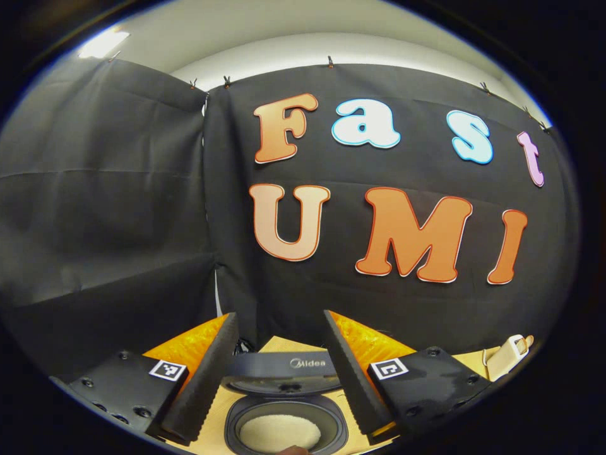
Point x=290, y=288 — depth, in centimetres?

71.6 cm

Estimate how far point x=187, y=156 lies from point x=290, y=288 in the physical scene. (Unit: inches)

29.4 in

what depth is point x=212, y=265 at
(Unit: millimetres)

845 mm

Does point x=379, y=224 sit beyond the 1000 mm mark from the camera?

no

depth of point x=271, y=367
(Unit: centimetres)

15.5 cm

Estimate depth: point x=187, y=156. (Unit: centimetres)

70.9 cm

